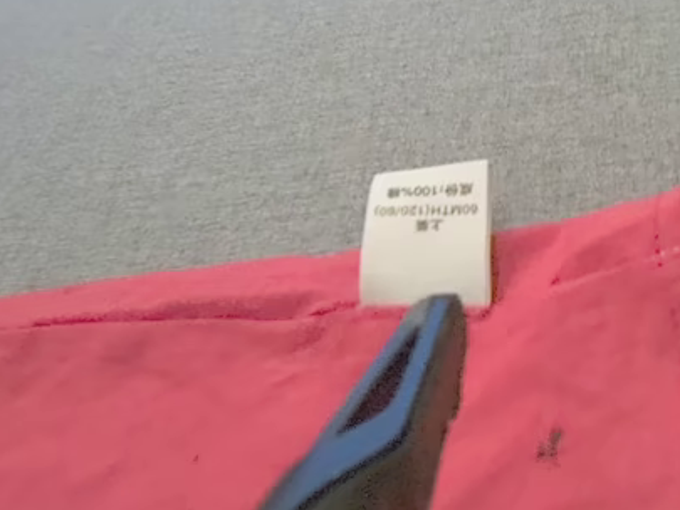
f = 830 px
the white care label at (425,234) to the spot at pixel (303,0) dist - 13.3cm
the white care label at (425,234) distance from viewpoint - 17.4cm
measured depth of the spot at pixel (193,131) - 25.1cm
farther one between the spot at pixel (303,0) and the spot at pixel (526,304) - the spot at pixel (303,0)
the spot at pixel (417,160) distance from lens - 20.8cm
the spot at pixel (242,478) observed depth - 17.1cm
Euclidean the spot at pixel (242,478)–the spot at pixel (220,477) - 0.5cm
